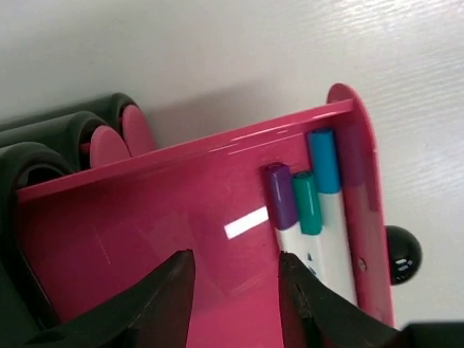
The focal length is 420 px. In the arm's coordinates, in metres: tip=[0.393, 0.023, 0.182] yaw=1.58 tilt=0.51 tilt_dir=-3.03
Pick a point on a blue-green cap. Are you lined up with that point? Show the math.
Blue-green cap: at (302, 181)
Going straight down, the gripper lands at: (243, 206)
Offset right in the picture ≈ 0.028 m
Offset up in the picture ≈ 0.014 m
Picture right, in the arm's axes = (cos(yaw), sin(yaw)) = (cos(1.58), sin(1.58)) = (-0.009, 1.000)
Picture up, in the arm's axes = (-sin(yaw), cos(yaw)) = (-1.000, -0.009)
Move = offset right × picture right + offset up × picture up = 0.028 × (-0.009, 1.000) + 0.014 × (-1.000, -0.009) = (-0.014, 0.028) m
Goal = tip + move = (0.393, 0.023) + (-0.014, 0.028) = (0.379, 0.051) m
Length of the move = √((-0.014)² + 0.028²) = 0.031 m
Lined up (within 0.02 m)? 0.031 ≥ 0.02, so no
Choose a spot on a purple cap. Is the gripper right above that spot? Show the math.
Purple cap: at (279, 177)
Going straight down, the gripper lands at: (243, 206)
Offset right in the picture ≈ 0.017 m
Offset up in the picture ≈ 0.016 m
Picture right, in the arm's axes = (cos(yaw), sin(yaw)) = (cos(1.58), sin(1.58)) = (-0.009, 1.000)
Picture up, in the arm's axes = (-sin(yaw), cos(yaw)) = (-1.000, -0.009)
Move = offset right × picture right + offset up × picture up = 0.017 × (-0.009, 1.000) + 0.016 × (-1.000, -0.009) = (-0.016, 0.017) m
Goal = tip + move = (0.393, 0.023) + (-0.016, 0.017) = (0.377, 0.040) m
Length of the move = √((-0.016)² + 0.017²) = 0.023 m
Lined up (within 0.02 m)? 0.023 ≥ 0.02, so no
